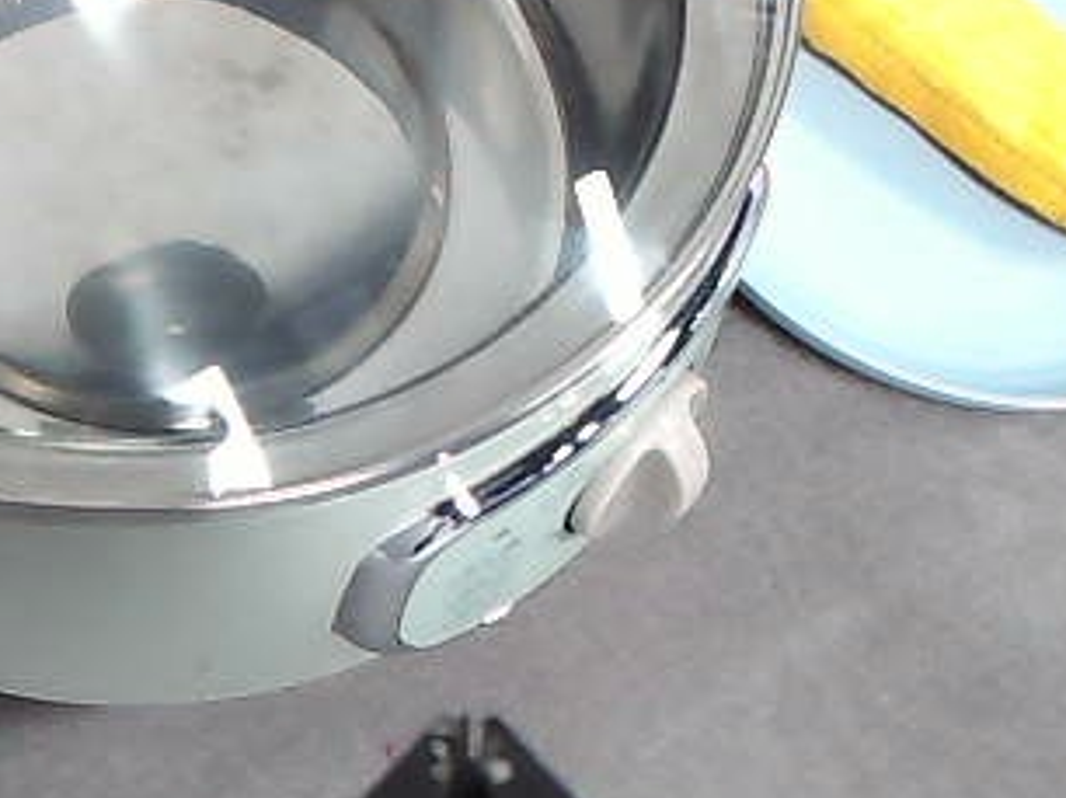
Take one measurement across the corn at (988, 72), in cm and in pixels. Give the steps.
Real size ~ 4.4 cm
Endpoints: (932, 140), (1041, 9)
Size in pixels = sqrt((1041 - 932)**2 + (140 - 9)**2) = 170 px
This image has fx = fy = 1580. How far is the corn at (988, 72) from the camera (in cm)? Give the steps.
Distance from the camera = focal length * real size / size in pixels = 1580 * 4.4 / 170 = 40.9 cm
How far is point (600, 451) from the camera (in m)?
0.28
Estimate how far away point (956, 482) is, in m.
0.41
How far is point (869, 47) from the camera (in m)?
0.43
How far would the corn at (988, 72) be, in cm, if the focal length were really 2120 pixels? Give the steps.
Distance from the camera = focal length * real size / size in pixels = 2120 * 4.4 / 170 = 54.9 cm
